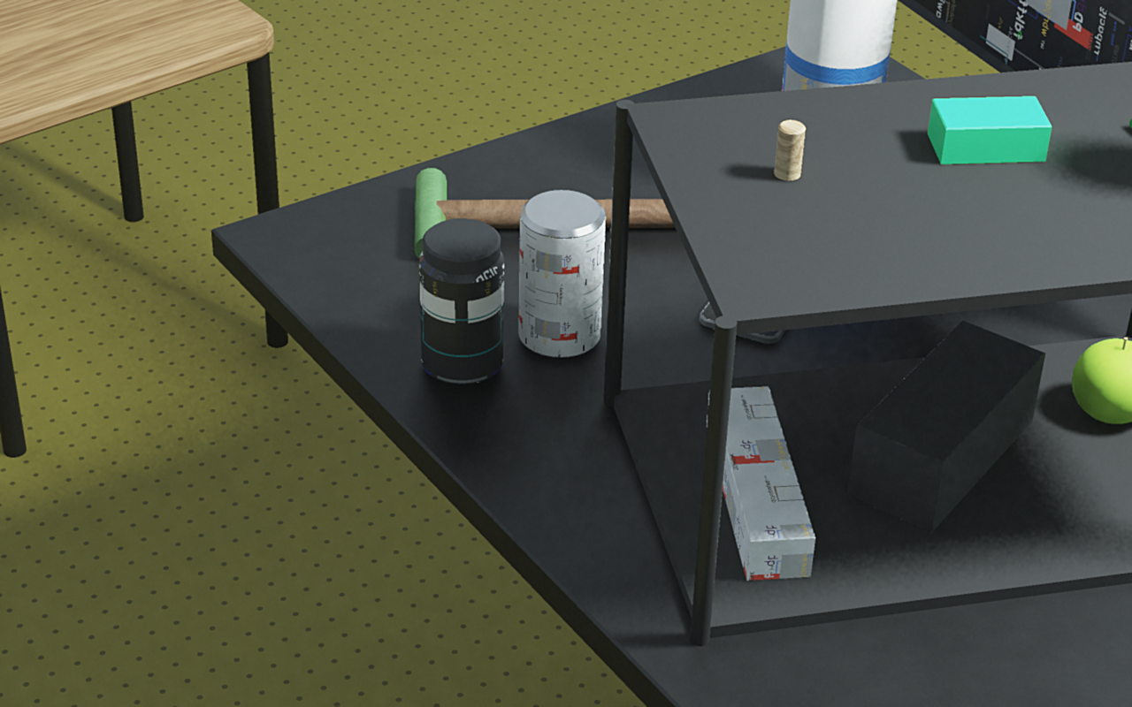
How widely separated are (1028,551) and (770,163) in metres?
0.336

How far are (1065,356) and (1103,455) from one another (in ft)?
0.411

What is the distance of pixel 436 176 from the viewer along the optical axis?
1.873 m

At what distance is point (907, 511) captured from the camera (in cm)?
152.9

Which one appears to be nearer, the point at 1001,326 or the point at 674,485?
the point at 674,485

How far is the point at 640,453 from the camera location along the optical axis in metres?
1.591

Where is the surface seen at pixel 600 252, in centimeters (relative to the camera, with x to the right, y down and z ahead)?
(2.6, -7.9, 165.9)

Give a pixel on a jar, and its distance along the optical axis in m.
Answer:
[462,301], 1.617 m

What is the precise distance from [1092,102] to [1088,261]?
0.210 meters

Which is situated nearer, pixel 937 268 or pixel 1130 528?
pixel 937 268

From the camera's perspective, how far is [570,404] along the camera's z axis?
165.5 centimetres

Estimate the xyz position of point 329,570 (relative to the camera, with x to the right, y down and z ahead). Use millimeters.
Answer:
(-273, 250, 2464)

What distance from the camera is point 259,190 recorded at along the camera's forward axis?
2670 mm

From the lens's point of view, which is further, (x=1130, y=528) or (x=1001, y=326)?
(x=1001, y=326)

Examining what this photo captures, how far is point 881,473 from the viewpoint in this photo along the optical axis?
5.009ft

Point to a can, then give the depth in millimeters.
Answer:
[561,273], 1649 millimeters

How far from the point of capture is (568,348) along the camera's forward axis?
1692 mm

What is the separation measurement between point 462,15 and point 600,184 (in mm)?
1728

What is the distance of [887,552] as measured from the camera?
4.948 ft
